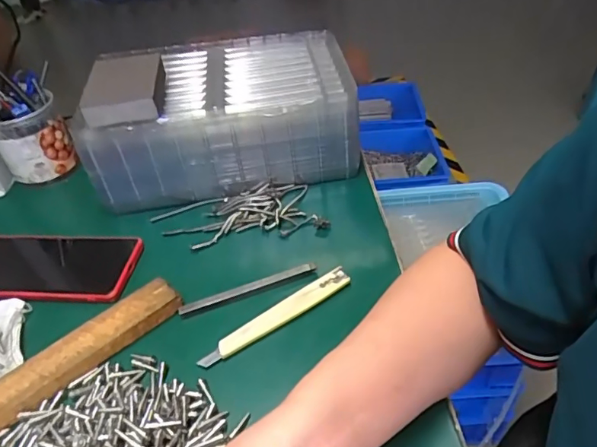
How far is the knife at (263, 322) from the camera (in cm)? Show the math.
Edges: (197, 366), (346, 273)
True span parallel to the image plane: about 14.5 cm
Span in the image = sqrt((346 - 197)^2 + (366 - 273)^2) = 176 px
Focal length: about 490 px
Distance = focal length * true span / span in the image = 490 * 14.5 / 176 = 40.4 cm
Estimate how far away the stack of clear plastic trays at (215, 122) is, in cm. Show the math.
Edges: (73, 140), (357, 96)
True span parallel to the image plane: about 33.0 cm
Span in the image = sqrt((357 - 73)^2 + (140 - 96)^2) = 287 px
Distance = focal length * true span / span in the image = 490 * 33.0 / 287 = 56.3 cm
